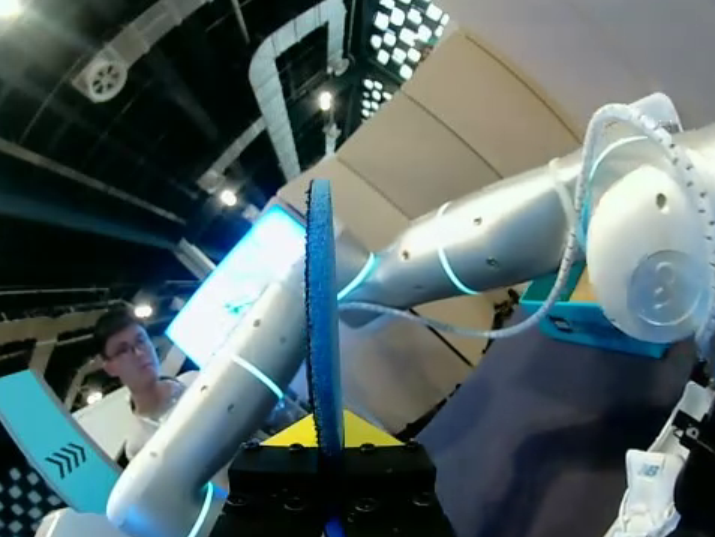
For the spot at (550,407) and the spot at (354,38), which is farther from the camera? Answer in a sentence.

Of the two, the spot at (550,407) and the spot at (354,38), the farther is the spot at (354,38).

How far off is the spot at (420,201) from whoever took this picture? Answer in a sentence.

The spot at (420,201) appears at a camera distance of 2.33 m.

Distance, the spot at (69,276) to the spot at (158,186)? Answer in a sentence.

The actual distance between the spot at (69,276) and the spot at (158,186) is close to 2.41 m.

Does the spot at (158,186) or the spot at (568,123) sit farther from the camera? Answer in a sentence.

Between the spot at (568,123) and the spot at (158,186), the one that lies farther from the camera is the spot at (158,186).

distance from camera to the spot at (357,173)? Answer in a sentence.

From the viewpoint of this photo, the spot at (357,173) is 2.32 m away.

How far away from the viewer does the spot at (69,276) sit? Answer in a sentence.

The estimated depth of the spot at (69,276) from the camera is 3.96 m.

